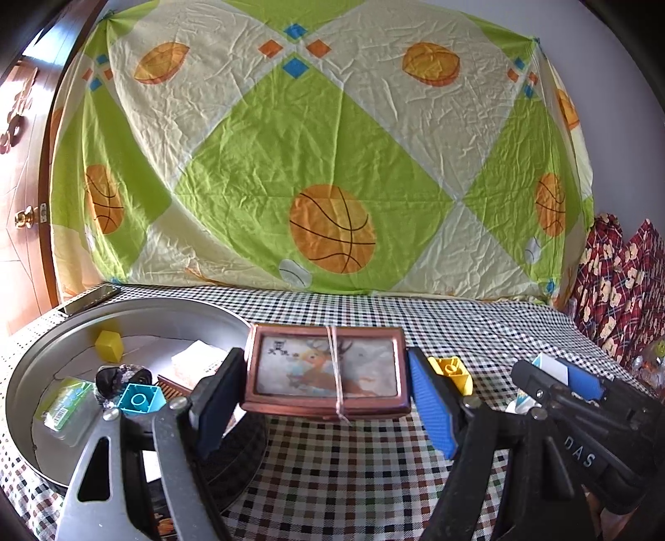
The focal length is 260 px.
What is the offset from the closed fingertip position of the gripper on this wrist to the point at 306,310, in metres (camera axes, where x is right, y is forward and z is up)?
(-0.030, 0.296, -0.009)

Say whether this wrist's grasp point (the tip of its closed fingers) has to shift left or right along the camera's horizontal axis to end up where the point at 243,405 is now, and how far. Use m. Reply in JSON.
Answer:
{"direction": "left", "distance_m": 0.033}

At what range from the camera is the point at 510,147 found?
385mm

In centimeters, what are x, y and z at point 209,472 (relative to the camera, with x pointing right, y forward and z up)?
(-6.1, 9.7, -10.0)

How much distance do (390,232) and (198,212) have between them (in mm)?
361

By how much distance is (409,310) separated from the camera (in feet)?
1.476

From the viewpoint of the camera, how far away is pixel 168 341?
0.926ft

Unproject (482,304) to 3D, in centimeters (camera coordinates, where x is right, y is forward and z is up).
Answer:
(34.0, 47.3, -4.4)

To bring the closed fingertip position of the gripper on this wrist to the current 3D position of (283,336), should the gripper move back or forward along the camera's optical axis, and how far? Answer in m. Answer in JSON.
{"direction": "back", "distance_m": 0.019}

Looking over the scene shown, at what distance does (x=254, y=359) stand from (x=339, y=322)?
298 millimetres

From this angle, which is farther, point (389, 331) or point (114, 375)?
point (114, 375)

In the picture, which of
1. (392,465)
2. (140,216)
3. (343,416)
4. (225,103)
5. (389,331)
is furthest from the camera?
(140,216)

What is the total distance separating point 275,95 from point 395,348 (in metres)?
0.449

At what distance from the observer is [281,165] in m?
0.395

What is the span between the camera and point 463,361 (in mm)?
296

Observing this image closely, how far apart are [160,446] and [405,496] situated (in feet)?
0.559

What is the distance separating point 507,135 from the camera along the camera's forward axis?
376 millimetres

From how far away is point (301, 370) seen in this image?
0.102m

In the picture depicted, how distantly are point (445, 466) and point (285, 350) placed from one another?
17.3 centimetres

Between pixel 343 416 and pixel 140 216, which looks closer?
pixel 343 416

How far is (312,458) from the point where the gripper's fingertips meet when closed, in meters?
0.108

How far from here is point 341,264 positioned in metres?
0.465

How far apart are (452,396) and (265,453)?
0.160m

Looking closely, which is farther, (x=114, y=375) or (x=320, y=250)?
(x=320, y=250)

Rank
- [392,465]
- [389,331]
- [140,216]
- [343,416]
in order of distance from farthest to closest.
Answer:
1. [140,216]
2. [392,465]
3. [389,331]
4. [343,416]

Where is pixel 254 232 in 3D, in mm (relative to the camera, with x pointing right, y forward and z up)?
(-126, 441, 93)

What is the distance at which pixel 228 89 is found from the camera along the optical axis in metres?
0.338
